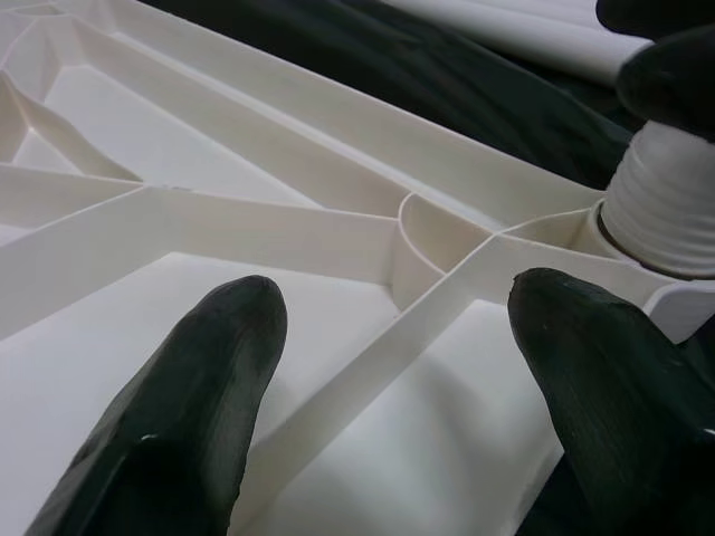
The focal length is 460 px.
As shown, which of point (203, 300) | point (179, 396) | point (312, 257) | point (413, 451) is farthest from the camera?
point (312, 257)

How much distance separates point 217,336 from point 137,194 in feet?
0.40

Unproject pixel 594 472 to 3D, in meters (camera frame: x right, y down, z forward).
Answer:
(0.035, 0.031, 0.068)

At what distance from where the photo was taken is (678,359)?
2.45 inches

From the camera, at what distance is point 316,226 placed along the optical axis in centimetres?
17.5

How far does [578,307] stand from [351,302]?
0.353 ft

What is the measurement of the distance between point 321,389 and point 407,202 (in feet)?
0.29

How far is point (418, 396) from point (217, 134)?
18.5 centimetres

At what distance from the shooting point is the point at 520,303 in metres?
0.10

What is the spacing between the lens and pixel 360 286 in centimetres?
18.3

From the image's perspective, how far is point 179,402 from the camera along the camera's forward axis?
2.29 inches

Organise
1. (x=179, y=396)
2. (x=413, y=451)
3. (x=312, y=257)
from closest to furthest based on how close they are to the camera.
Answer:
(x=179, y=396) < (x=413, y=451) < (x=312, y=257)

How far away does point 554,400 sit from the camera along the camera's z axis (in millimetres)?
83

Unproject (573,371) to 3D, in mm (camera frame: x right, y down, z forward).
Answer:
(36, 18, 76)

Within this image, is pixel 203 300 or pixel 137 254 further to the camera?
pixel 137 254

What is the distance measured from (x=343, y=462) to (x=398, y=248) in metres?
0.08

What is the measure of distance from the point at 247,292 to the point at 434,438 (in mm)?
79

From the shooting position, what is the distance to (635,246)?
156mm

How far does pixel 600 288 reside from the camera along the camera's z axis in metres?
0.08

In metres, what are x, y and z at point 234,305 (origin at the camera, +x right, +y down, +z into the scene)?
(-0.022, 0.007, 0.078)

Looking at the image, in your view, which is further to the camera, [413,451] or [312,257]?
[312,257]

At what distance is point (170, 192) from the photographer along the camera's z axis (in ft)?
0.56

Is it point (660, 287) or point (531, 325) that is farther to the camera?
point (660, 287)
